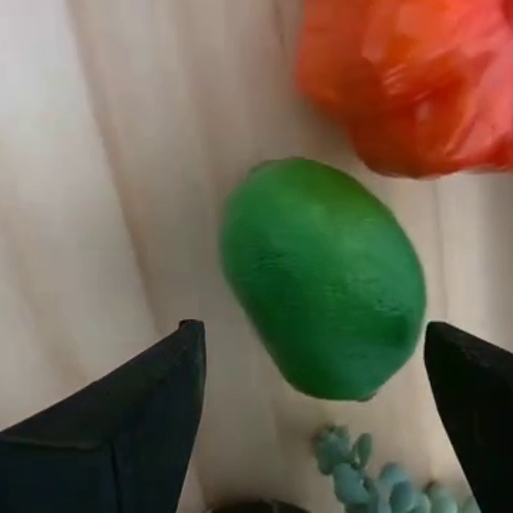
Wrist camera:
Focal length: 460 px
Q: If a divider is placed between the green lime and the orange fruit at (x=469, y=71), on which side of it in the image does the orange fruit at (x=469, y=71) end up, left or right?
a: left
b: right
A: b
Q: To start with the rightmost of the two items in the image, which should the arm pick up, the orange fruit at (x=469, y=71) or the green lime?
a: the green lime
b: the orange fruit
A: b
Q: A horizontal line sweeps down the photo from the top edge. Which of the green lime or the orange fruit at (x=469, y=71) does it touch first?
a: the green lime
b: the orange fruit
A: b
Q: If you swept your eyes up from the bottom edge of the picture, which of the green lime or the orange fruit at (x=469, y=71) would you come to first?
a: the green lime
b: the orange fruit
A: a
